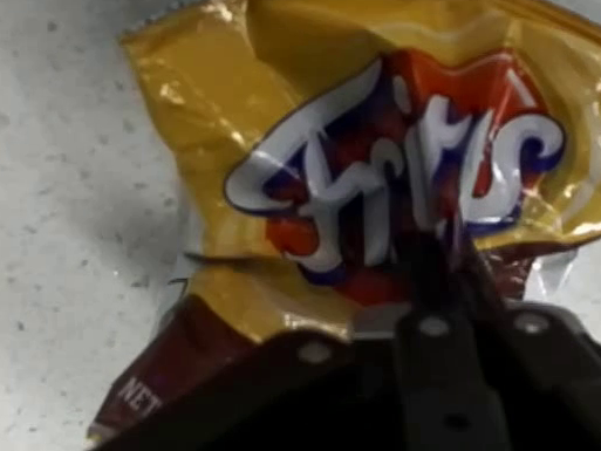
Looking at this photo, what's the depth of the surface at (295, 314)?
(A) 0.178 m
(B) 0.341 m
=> (A)
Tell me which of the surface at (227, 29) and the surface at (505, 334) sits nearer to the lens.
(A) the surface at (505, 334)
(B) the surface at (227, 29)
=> (A)
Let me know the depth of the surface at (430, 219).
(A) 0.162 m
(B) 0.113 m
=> (A)
